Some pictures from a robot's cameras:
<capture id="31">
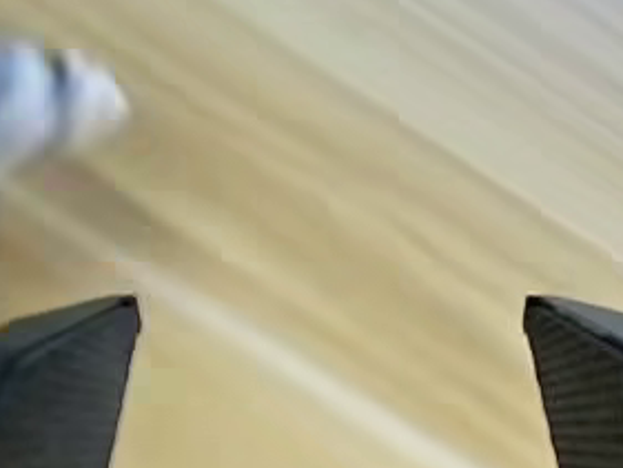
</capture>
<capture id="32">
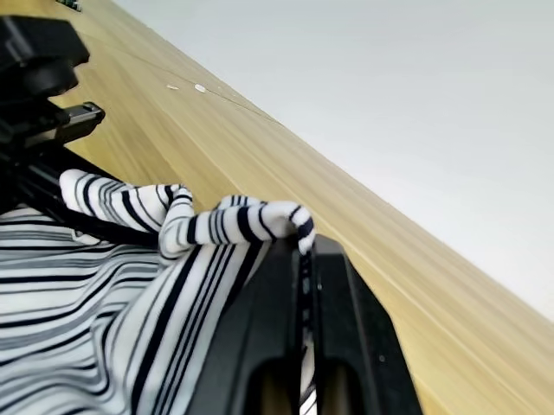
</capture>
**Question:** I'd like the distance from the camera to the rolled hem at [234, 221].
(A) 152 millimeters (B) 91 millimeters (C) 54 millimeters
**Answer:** (B) 91 millimeters

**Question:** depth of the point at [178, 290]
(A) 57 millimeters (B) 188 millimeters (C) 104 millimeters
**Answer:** (C) 104 millimeters

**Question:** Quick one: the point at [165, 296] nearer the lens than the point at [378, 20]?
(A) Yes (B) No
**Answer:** (A) Yes

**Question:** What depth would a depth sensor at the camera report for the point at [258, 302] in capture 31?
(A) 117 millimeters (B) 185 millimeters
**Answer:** (B) 185 millimeters

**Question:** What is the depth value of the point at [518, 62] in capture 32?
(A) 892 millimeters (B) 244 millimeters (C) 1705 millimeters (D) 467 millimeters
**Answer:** (D) 467 millimeters

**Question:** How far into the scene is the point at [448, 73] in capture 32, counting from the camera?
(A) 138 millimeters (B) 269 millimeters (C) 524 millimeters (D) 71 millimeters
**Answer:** (C) 524 millimeters

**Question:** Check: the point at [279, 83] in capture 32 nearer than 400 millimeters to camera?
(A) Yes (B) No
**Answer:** (B) No

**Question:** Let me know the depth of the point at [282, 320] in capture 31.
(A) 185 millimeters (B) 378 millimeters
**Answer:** (A) 185 millimeters

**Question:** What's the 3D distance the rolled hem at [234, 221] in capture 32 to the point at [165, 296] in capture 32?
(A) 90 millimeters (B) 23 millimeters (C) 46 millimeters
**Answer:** (C) 46 millimeters

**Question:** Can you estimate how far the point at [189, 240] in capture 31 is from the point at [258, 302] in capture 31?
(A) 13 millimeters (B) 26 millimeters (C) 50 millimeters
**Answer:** (B) 26 millimeters

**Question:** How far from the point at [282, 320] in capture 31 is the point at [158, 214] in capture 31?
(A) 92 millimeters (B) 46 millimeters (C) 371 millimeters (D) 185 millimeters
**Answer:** (B) 46 millimeters

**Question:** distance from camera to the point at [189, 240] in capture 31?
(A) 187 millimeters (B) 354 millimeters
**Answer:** (A) 187 millimeters

